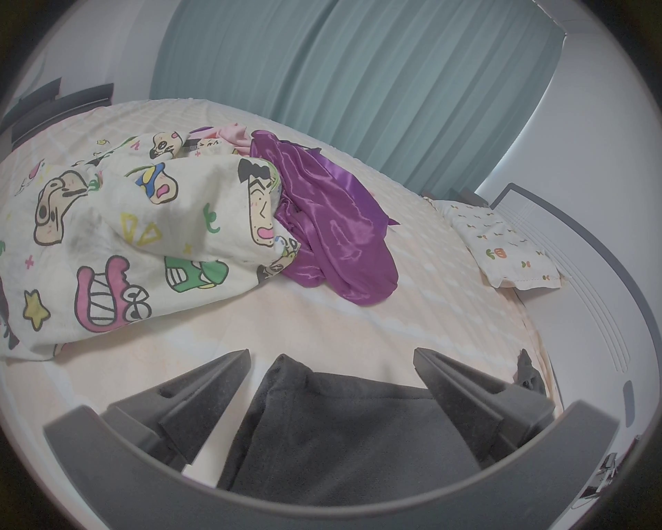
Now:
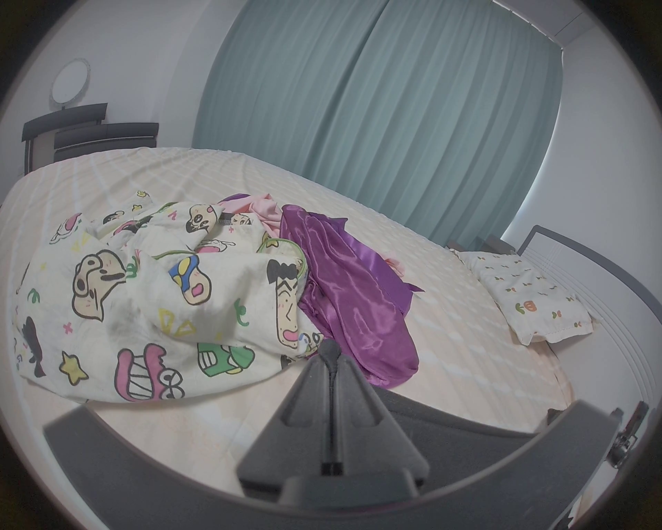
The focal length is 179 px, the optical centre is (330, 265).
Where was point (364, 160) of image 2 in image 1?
[339, 104]
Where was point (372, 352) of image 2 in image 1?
[351, 263]
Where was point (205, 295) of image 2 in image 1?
[171, 194]
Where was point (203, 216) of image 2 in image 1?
[168, 142]
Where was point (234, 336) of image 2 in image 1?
[205, 248]
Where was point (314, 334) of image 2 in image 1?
[291, 240]
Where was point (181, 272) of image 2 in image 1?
[145, 181]
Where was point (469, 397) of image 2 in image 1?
[446, 321]
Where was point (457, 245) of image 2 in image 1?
[431, 194]
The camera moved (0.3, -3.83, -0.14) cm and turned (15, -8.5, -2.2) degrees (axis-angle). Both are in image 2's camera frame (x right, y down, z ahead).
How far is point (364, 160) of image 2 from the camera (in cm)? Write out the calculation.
Match in image 1: (339, 104)
Lens distortion: too large to triangulate
Depth ≈ 117.3 cm
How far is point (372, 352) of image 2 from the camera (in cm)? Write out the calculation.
Match in image 1: (351, 263)
Lens distortion: too large to triangulate
Depth ≈ 14.8 cm
